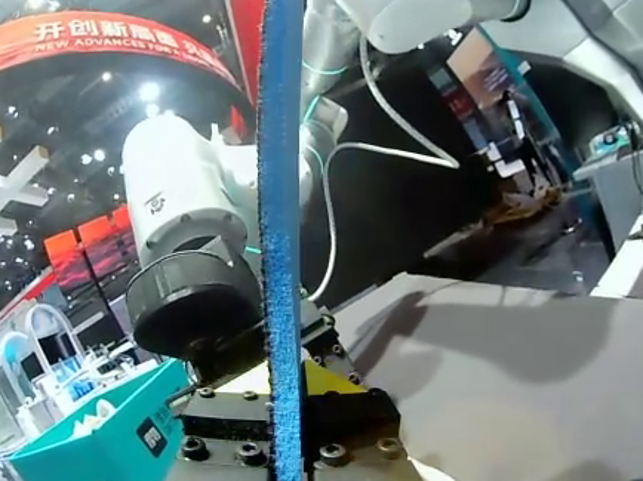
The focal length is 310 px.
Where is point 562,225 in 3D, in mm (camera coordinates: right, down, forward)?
(2137, -140, 2172)

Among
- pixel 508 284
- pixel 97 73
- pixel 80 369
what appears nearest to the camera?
pixel 508 284

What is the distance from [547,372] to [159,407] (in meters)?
0.563

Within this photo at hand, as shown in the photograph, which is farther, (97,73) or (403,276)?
(97,73)

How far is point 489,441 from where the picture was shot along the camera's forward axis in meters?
0.194

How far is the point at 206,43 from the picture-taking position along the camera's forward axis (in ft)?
14.640

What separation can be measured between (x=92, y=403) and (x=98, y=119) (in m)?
5.572

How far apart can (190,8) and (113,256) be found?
194.87 inches

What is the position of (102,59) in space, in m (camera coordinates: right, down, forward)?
(-2.764, -2.371, 2.806)

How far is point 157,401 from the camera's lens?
1.451ft

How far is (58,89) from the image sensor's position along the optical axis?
121.12 inches

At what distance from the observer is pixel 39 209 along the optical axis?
4731mm

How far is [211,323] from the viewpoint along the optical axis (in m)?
0.162

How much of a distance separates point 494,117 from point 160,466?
494.2 centimetres

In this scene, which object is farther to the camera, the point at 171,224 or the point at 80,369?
the point at 80,369

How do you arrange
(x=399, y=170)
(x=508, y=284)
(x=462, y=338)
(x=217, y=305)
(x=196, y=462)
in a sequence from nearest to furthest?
(x=196, y=462) → (x=217, y=305) → (x=462, y=338) → (x=508, y=284) → (x=399, y=170)

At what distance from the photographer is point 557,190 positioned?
8.529 ft

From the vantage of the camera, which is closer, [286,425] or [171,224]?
[286,425]

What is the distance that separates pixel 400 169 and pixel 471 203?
0.810 meters

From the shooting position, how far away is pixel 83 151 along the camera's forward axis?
4552 millimetres

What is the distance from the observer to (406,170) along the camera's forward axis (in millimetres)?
2451

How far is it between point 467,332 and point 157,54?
4.771m

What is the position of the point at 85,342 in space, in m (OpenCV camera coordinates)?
(-4.671, 2.036, 4.697)
